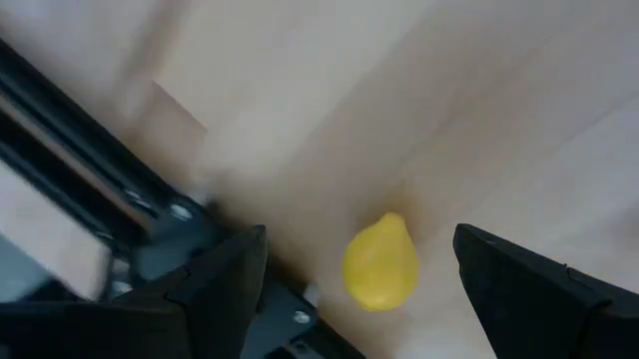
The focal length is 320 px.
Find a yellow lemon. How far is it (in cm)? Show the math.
Pixel: (380, 257)
Opposite edges: (365, 228), (395, 306)
Size in the image = sqrt((395 - 365)^2 + (306 - 228)^2) = 84 px
True size ≈ 4.3 cm
Depth = focal length * true size / size in the image = 320 * 4.3 / 84 = 16.4 cm
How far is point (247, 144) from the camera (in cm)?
19.1
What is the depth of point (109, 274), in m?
0.21
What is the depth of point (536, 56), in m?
0.14
